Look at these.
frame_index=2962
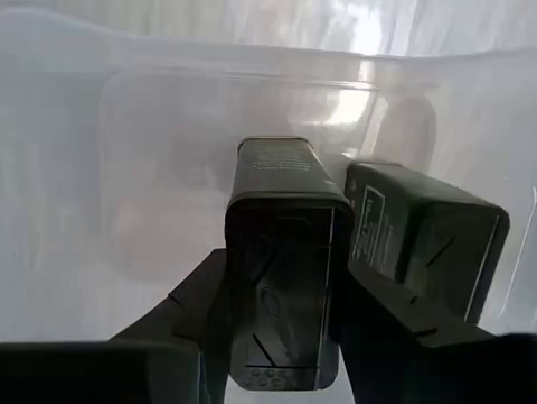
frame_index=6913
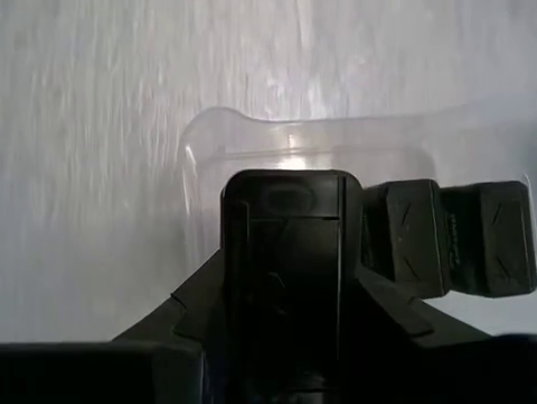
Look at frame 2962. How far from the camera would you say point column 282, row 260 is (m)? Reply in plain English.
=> Estimated at 0.089m.
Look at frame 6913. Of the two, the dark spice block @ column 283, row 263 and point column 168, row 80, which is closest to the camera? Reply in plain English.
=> The dark spice block @ column 283, row 263, by the look of it.
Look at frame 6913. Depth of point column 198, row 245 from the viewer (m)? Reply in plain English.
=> Around 0.238m.
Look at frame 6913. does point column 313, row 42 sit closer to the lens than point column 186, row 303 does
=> no
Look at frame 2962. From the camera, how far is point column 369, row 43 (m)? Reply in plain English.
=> It's roughly 0.181m from the lens.
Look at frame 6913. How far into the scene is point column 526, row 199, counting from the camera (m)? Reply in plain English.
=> Close to 0.191m.
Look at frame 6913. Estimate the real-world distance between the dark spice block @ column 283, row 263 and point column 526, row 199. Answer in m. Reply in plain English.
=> Approximately 0.171m.
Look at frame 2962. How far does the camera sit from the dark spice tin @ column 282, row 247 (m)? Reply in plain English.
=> 0.088m.
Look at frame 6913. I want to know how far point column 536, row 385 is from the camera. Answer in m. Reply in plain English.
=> 0.040m or so.
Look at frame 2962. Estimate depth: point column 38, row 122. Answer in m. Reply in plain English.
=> Looks like 0.182m.
